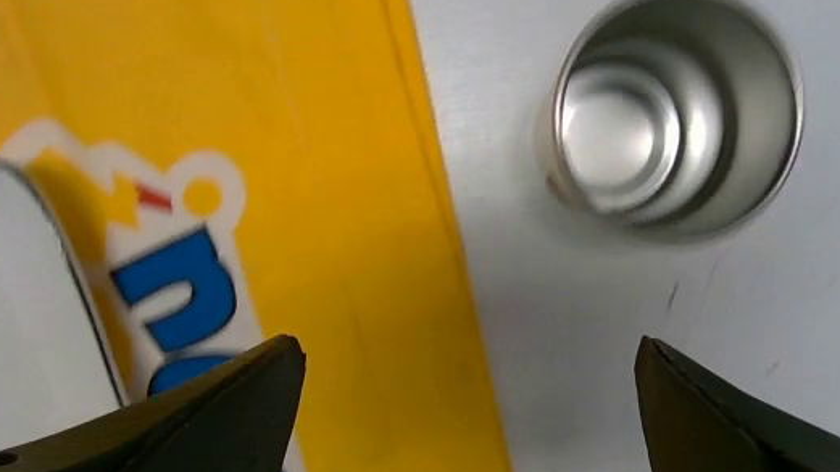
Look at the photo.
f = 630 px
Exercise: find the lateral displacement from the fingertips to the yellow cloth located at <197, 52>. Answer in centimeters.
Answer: To line the gripper up with the yellow cloth located at <197, 52>, it needs to move 11.2 cm left.
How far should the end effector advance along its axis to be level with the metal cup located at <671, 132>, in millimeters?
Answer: The forward offset of the metal cup located at <671, 132> from the gripper's fingertips along the gripper's pointing direction is 137 mm.
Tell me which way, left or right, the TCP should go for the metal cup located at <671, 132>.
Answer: Relative to my fingers, the metal cup located at <671, 132> is on my right.
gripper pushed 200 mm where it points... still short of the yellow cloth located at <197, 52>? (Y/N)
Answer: N
